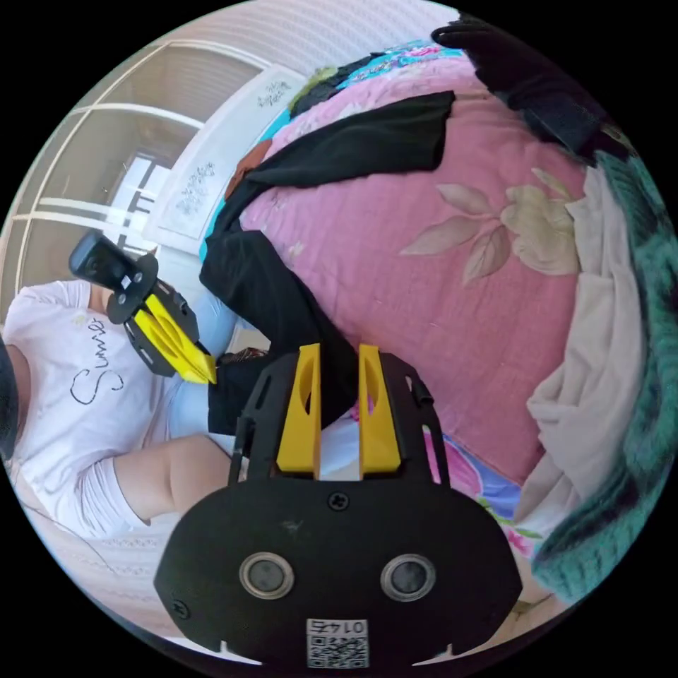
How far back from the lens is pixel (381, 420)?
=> ~73 mm.
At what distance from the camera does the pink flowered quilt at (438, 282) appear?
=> ~139 mm.
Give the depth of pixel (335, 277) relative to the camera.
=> ~214 mm.
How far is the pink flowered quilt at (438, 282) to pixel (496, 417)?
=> ~108 mm.
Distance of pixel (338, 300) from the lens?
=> ~210 mm.
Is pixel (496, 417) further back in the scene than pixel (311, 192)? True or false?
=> False.
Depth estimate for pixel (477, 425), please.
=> ~115 mm.
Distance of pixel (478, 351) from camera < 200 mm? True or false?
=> True.
